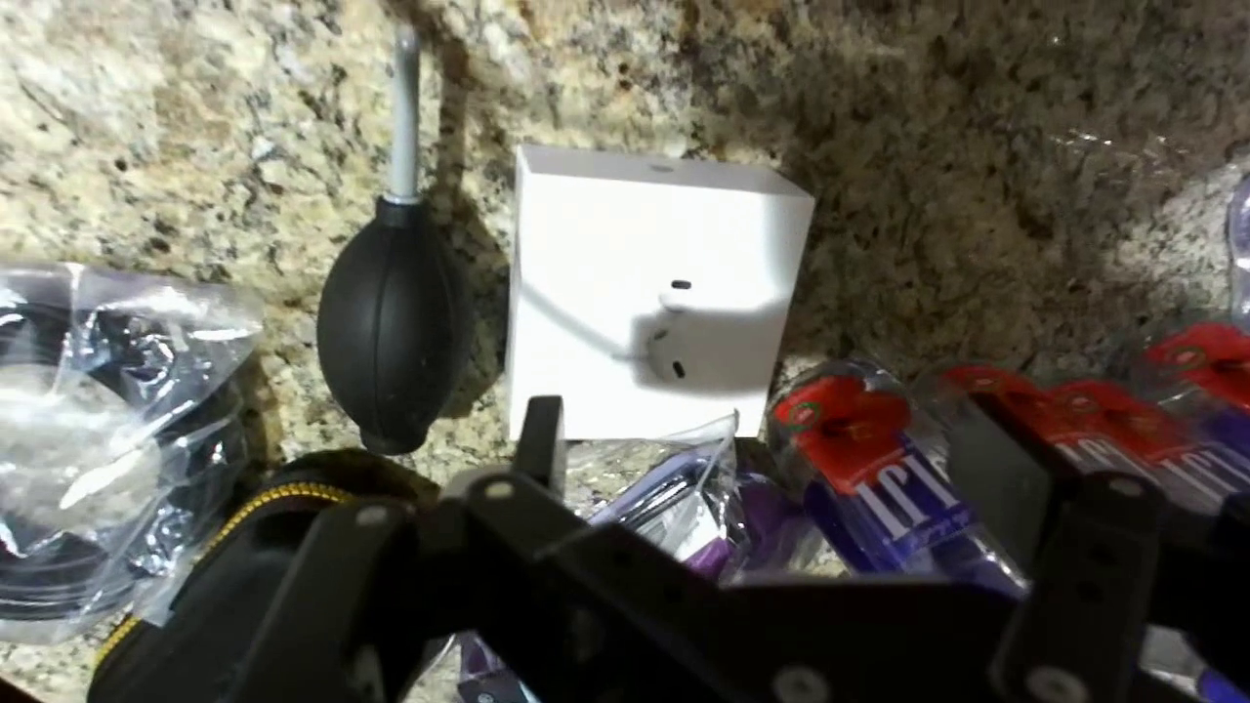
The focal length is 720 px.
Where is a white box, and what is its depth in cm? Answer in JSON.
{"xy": [645, 283], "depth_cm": 24.9}
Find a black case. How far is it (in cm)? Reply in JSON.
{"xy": [206, 636], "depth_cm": 26.4}
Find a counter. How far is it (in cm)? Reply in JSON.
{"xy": [929, 126], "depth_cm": 29.8}
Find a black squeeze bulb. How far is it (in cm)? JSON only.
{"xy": [391, 322], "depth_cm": 23.8}
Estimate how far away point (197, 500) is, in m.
0.269
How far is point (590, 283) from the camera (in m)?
0.244
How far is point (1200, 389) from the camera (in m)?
0.343
